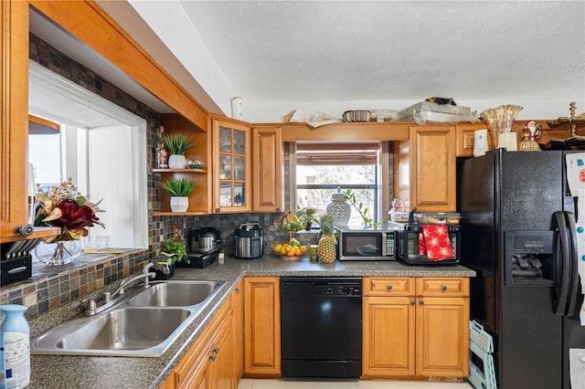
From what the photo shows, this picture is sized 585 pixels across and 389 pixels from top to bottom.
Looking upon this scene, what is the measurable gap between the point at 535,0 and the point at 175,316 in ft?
8.34

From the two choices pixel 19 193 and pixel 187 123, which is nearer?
pixel 19 193

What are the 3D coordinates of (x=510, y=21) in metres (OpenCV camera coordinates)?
(1.31, -1.04, 1.74)

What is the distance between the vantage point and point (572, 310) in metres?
1.92

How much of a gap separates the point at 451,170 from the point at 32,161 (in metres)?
3.13

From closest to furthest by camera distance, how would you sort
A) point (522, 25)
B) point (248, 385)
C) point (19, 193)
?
point (19, 193) → point (522, 25) → point (248, 385)

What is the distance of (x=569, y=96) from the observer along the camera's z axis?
9.53 ft

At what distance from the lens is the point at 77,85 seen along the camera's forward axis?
1.36m

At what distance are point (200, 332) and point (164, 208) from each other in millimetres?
1194

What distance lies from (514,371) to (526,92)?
248cm

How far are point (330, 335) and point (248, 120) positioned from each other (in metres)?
2.19

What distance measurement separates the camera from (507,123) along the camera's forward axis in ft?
7.66

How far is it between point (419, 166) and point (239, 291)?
72.1 inches

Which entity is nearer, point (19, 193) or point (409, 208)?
point (19, 193)

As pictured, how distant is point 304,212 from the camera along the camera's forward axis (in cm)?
284

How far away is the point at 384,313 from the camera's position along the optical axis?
226 centimetres

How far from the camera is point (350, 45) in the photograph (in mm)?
1991

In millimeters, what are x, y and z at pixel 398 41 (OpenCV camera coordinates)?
(713, -1034, 1954)

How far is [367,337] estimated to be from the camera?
225 cm

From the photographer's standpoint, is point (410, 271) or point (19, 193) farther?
point (410, 271)

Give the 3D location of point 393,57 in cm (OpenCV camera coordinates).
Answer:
(76, -103, 217)

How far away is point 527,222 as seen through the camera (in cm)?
197

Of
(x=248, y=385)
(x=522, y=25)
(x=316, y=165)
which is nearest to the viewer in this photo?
(x=522, y=25)
